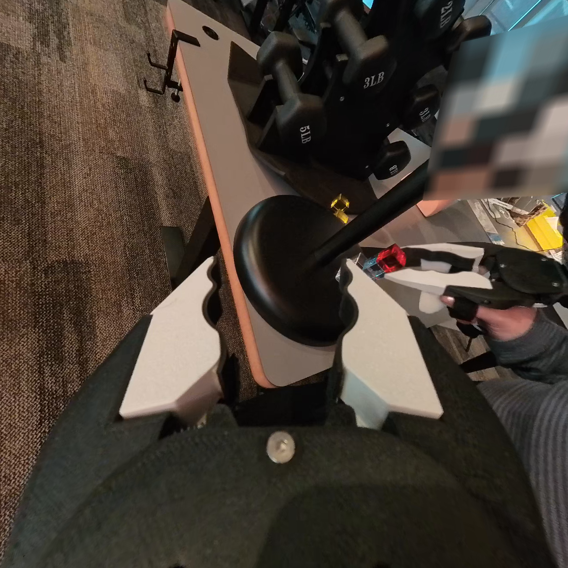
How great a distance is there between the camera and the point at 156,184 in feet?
3.533

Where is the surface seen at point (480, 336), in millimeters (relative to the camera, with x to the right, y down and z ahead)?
(1848, 491, 2240)

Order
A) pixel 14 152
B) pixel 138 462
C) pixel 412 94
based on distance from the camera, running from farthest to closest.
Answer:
pixel 14 152, pixel 412 94, pixel 138 462

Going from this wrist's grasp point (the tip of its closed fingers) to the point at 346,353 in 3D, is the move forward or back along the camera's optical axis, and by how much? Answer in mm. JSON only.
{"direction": "back", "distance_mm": 76}

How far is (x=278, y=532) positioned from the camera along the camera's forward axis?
0.130 feet

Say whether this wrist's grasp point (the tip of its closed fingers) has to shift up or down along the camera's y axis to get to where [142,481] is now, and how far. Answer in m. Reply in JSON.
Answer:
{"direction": "down", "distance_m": 0.052}

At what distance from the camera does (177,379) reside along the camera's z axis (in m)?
0.067

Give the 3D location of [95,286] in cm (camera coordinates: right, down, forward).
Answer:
(-63.9, 0.8, 80.8)

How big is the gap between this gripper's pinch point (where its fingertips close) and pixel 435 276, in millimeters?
204

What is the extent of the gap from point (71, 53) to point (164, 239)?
1.038 m

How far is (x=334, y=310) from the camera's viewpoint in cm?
32.9

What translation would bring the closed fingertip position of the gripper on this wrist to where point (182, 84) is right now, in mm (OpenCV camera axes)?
(-177, -335, 266)

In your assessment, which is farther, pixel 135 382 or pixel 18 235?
pixel 18 235

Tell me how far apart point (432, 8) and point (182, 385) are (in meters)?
0.449

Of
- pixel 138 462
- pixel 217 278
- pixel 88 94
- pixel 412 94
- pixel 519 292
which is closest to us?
pixel 138 462

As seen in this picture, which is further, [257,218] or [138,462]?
[257,218]

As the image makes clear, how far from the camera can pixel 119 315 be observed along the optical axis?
81.0 cm

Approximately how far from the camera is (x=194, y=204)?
114.9 centimetres

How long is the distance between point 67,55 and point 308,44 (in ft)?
8.829

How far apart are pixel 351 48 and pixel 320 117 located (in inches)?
3.50

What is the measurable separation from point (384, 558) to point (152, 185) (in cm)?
129.1

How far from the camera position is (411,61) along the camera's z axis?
1.148 ft

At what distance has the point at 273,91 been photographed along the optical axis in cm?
40.6

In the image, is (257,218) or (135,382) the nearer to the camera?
(135,382)

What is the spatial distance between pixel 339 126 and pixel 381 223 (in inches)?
10.46

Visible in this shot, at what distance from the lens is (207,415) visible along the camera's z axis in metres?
0.065

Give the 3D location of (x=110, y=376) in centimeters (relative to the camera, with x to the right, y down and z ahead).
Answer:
(-5.0, 2.6, 6.8)
